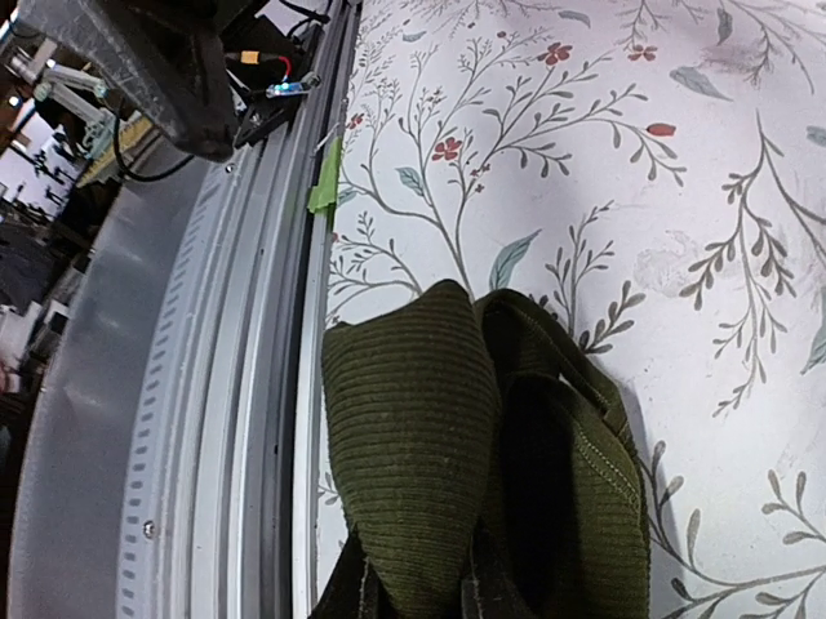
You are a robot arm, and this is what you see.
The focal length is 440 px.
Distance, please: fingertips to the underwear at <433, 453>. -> Approx. 3.2 centimeters
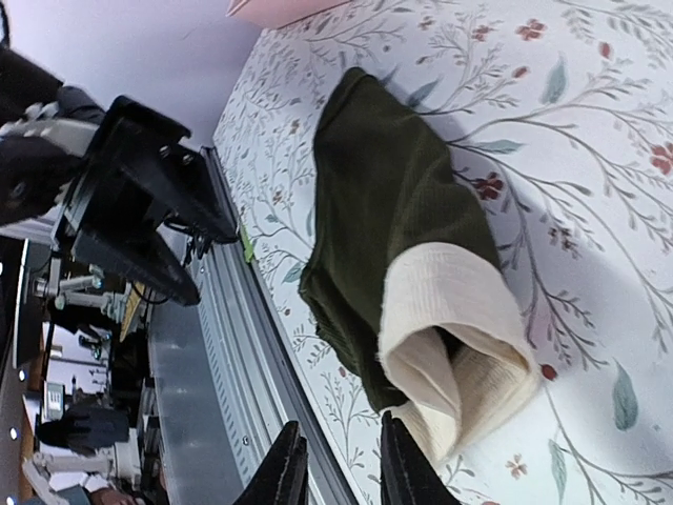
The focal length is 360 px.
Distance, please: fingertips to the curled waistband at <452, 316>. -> Approx. 4.7 centimeters
